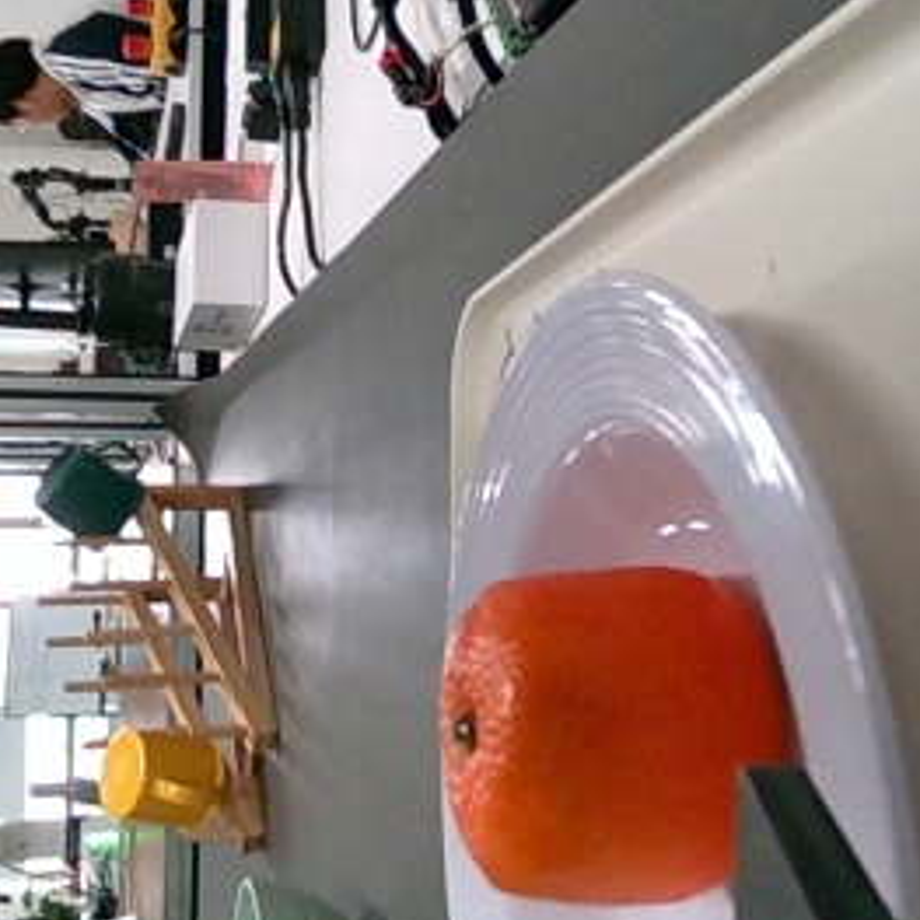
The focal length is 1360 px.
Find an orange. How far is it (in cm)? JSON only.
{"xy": [610, 697], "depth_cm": 25.1}
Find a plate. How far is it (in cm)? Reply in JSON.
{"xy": [641, 442], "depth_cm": 30.1}
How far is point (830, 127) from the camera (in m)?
0.251
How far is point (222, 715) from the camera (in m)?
1.117
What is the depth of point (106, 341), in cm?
133.9
